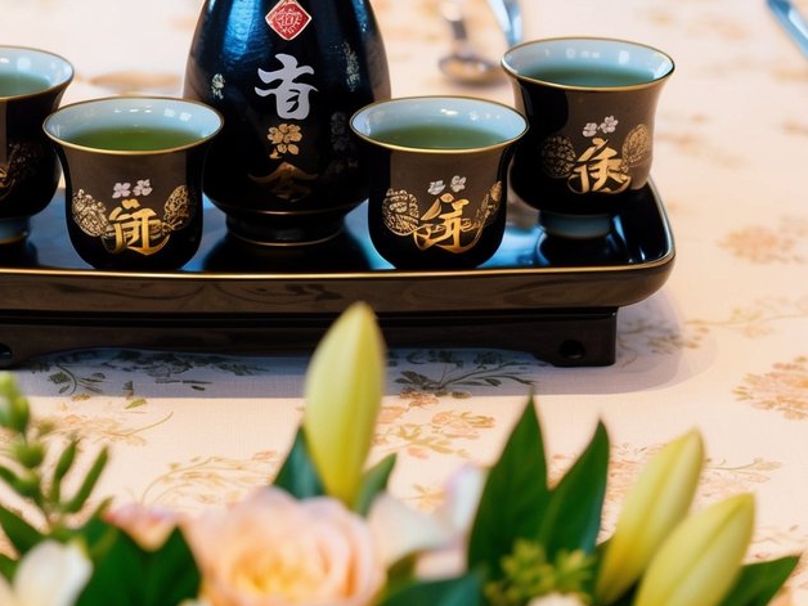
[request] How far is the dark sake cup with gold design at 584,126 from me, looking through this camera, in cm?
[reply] approximately 105.8 cm
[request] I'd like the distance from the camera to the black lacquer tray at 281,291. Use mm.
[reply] approximately 1044 mm
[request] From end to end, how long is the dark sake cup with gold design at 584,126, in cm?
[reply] approximately 7.3 cm
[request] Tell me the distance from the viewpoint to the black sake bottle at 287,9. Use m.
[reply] approximately 1.066 m
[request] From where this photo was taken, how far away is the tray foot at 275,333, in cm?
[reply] approximately 104.8 cm
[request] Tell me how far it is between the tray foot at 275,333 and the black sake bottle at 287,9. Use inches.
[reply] approximately 4.6 in
